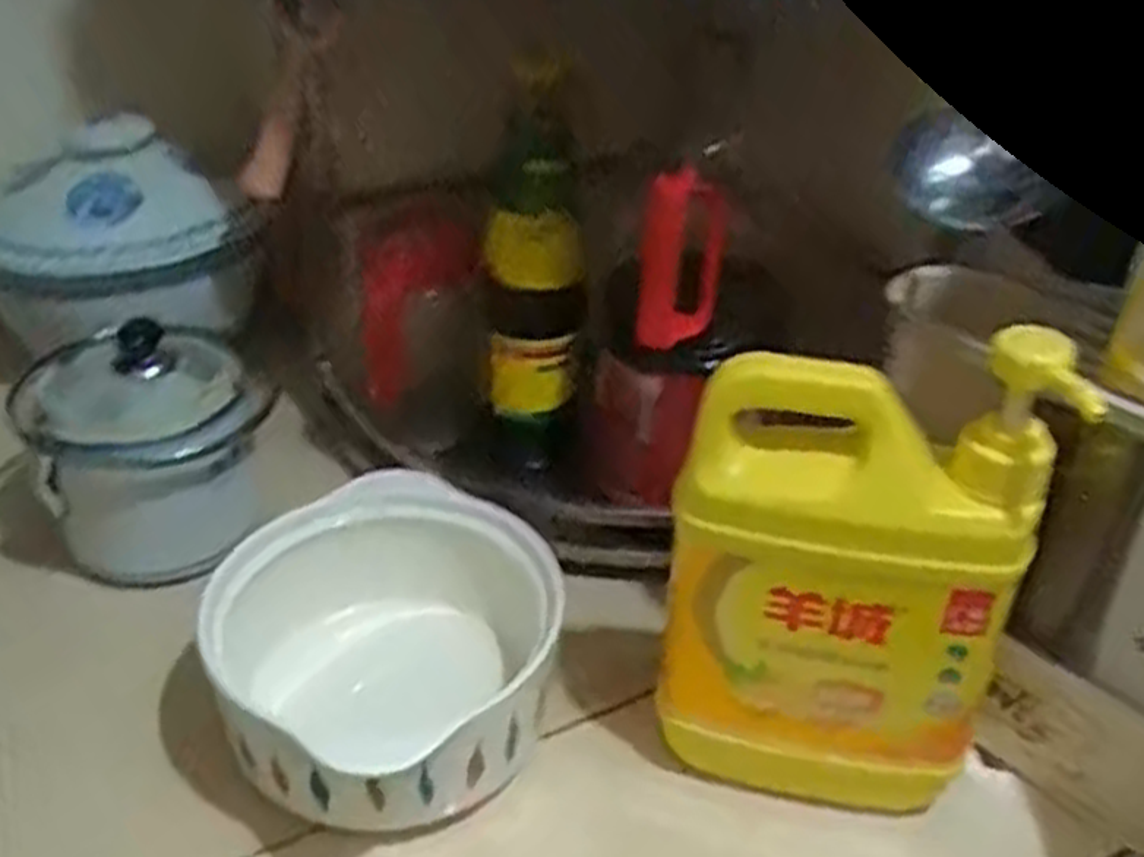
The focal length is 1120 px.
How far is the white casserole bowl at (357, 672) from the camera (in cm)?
55.9
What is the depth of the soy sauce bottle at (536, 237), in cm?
68.0
